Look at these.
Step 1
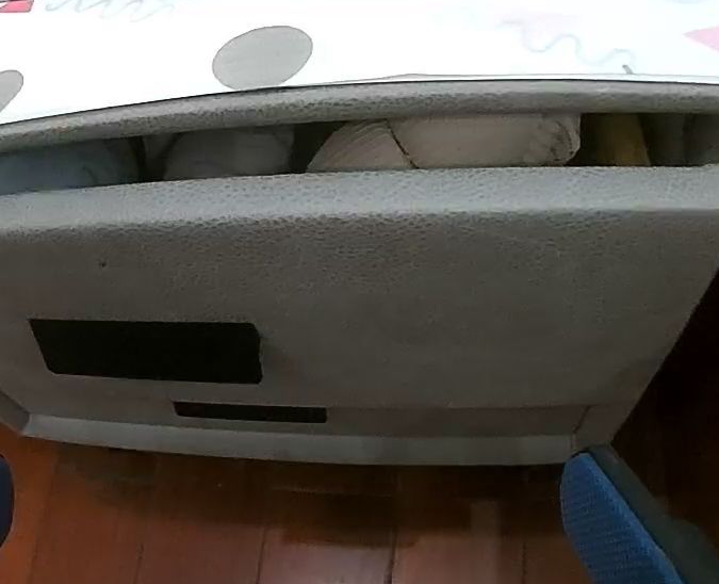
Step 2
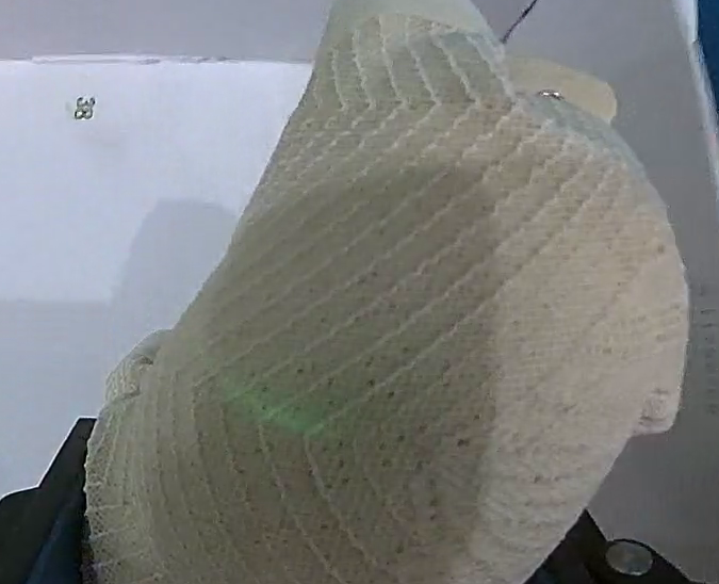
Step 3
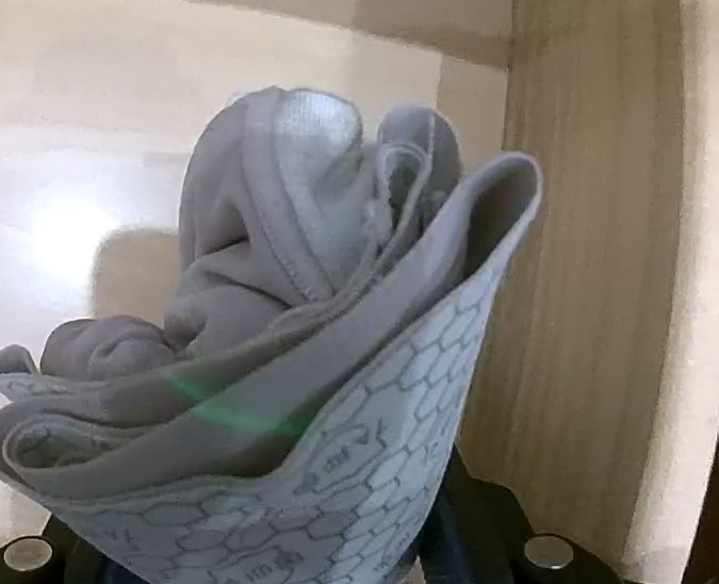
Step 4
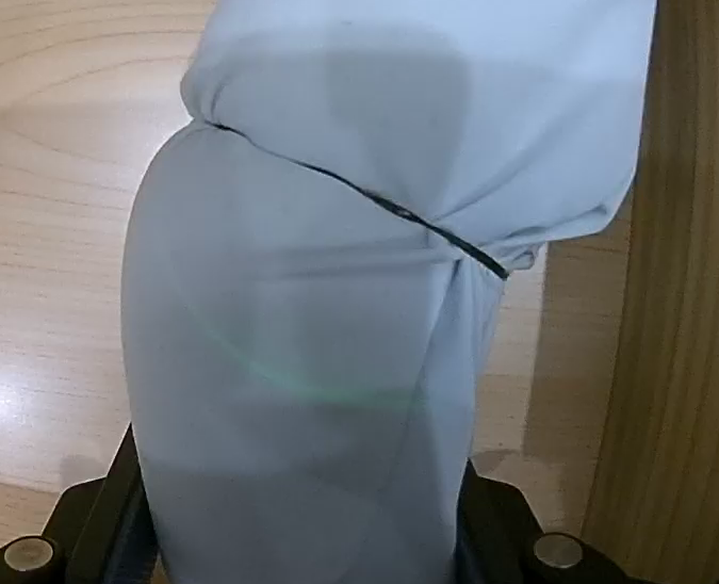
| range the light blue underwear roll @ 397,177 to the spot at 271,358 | 3 centimetres |
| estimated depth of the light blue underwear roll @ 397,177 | 8 centimetres |
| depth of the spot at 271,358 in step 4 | 8 centimetres |
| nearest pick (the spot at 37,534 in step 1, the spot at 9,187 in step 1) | the spot at 9,187 in step 1 |
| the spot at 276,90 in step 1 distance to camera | 18 centimetres |
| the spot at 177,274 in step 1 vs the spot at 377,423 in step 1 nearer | the spot at 177,274 in step 1 |
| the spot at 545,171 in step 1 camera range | 18 centimetres |
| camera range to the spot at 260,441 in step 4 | 8 centimetres |
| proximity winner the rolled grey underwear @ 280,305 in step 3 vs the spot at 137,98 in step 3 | the rolled grey underwear @ 280,305 in step 3 |
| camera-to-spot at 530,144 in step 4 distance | 8 centimetres |
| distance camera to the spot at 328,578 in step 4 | 8 centimetres |
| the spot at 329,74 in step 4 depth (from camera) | 8 centimetres |
